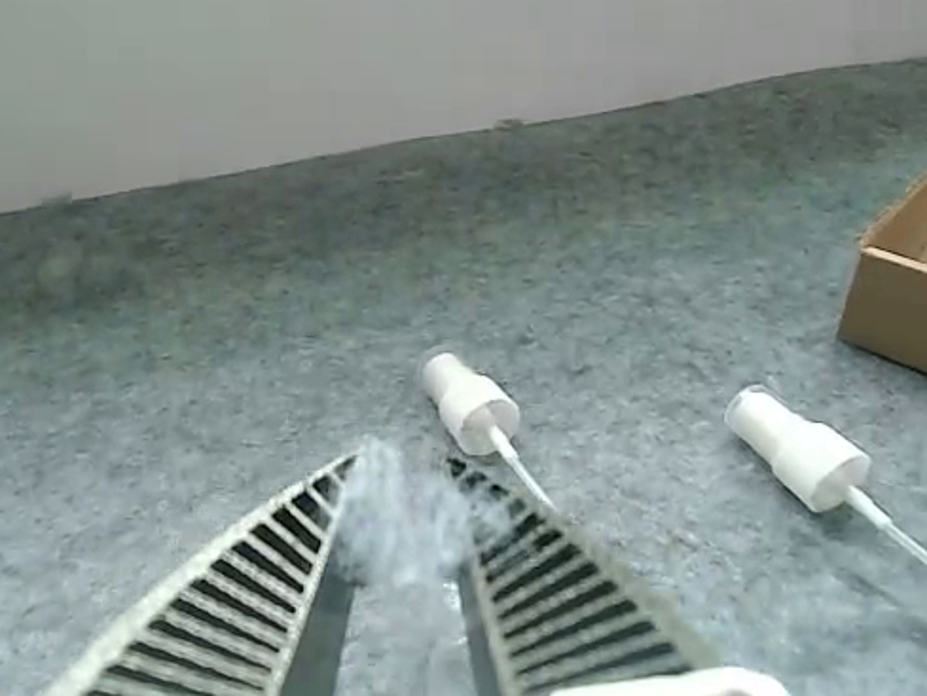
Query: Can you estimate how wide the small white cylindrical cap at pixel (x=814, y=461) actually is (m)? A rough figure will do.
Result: around 0.02 metres
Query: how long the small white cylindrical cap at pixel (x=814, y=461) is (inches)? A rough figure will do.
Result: around 2 inches
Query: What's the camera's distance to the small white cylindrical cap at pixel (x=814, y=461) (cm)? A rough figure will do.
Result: around 25 centimetres
